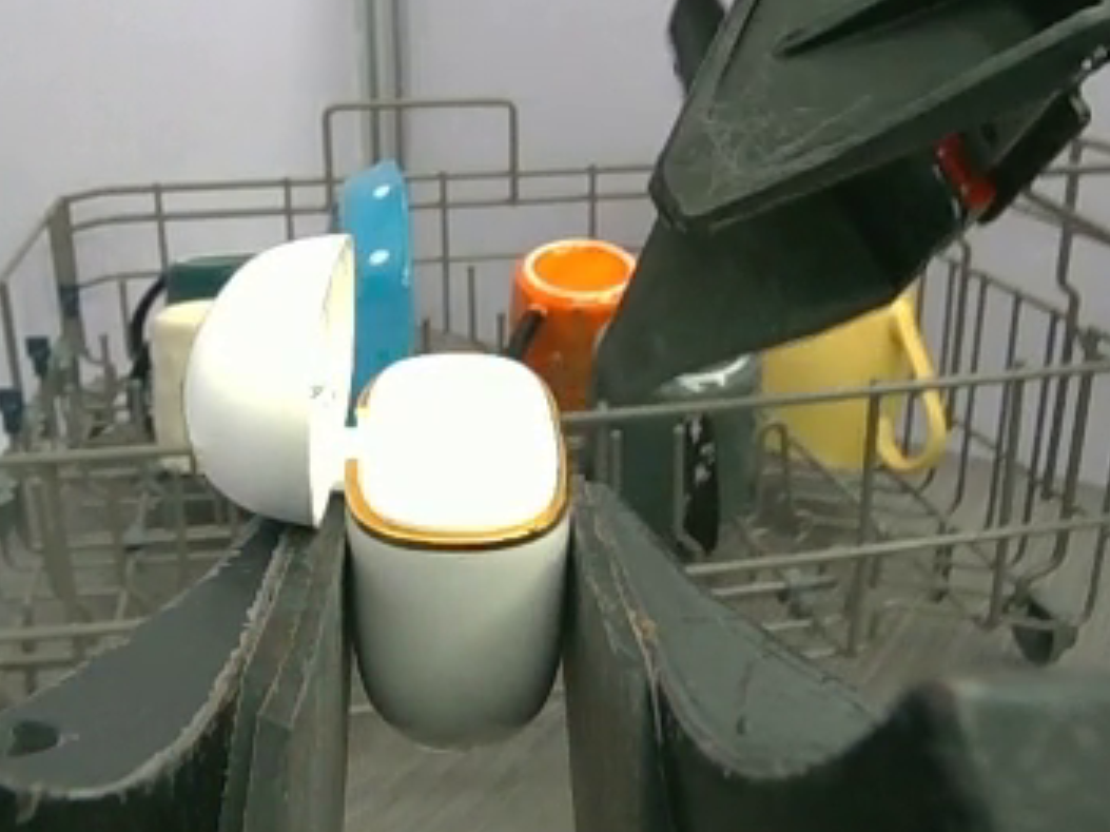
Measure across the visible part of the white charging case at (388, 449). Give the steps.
Physical size: about 5.3 cm
Endpoints: (251, 264), (556, 676)
Size in the image = sqrt((556 - 251)^2 + (676 - 264)^2) = 513 px
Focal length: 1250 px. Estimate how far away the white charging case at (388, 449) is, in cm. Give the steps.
Depth = focal length * physical size / size in the image = 1250 * 5.3 / 513 = 12.9 cm
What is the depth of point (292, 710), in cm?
8.6
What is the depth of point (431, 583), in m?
0.116
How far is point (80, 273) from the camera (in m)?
0.840
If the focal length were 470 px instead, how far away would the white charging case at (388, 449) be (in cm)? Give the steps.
Depth = focal length * physical size / size in the image = 470 * 5.3 / 513 = 4.9 cm
